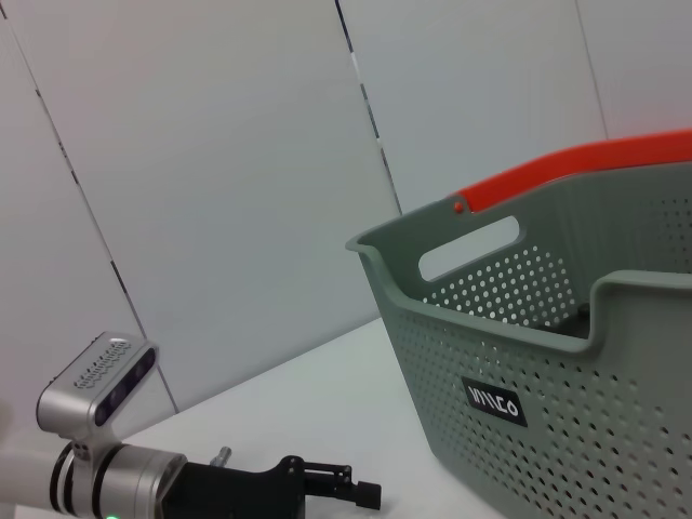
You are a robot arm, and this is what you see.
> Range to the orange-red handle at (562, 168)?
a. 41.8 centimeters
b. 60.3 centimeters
b. 60.3 centimeters
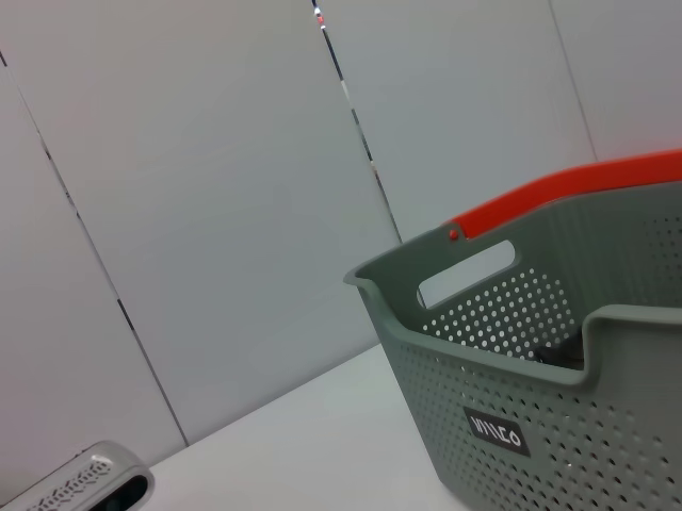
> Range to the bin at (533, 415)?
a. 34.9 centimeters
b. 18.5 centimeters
a. 34.9 centimeters
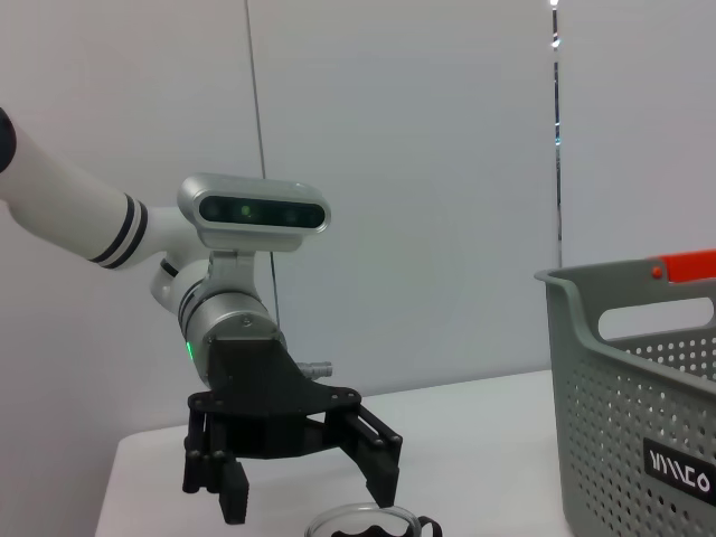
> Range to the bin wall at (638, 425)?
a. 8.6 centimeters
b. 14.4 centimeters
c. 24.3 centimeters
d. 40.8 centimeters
d. 40.8 centimeters
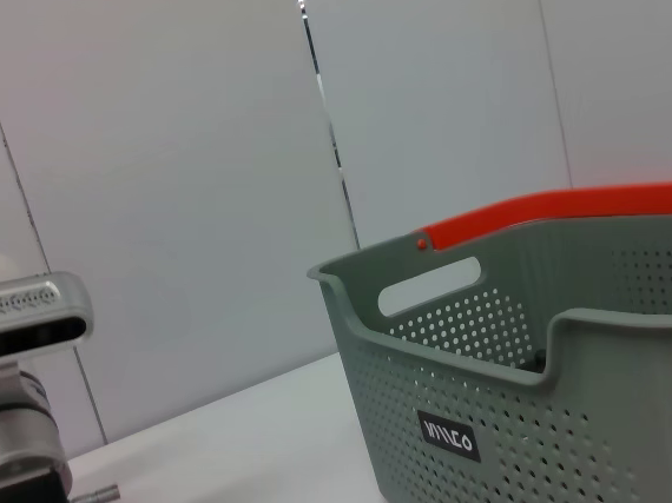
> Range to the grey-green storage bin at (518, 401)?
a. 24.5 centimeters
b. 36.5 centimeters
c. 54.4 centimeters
b. 36.5 centimeters
